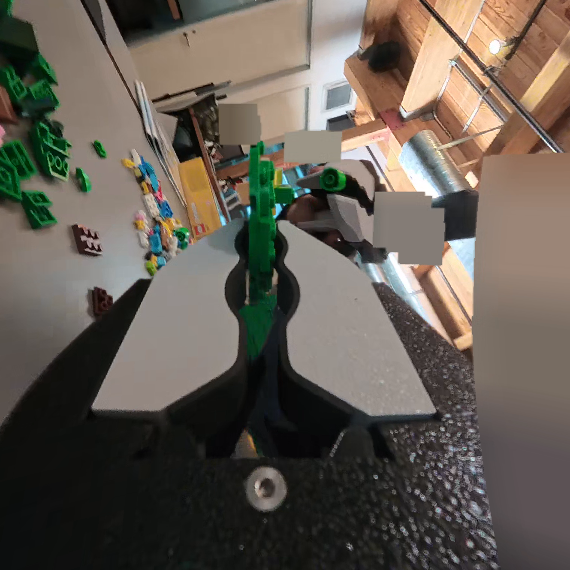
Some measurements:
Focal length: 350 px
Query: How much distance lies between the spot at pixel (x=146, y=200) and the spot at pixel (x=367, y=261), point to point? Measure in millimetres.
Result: 238 mm or so.
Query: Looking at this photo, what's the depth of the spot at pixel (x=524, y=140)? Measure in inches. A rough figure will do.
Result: Roughly 112 in.
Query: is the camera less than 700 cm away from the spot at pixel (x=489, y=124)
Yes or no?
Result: yes
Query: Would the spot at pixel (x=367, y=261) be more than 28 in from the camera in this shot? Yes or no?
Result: no
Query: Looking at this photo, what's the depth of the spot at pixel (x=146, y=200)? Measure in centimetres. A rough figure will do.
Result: Estimated at 36 cm.
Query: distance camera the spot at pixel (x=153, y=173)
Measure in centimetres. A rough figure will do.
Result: Approximately 40 cm.
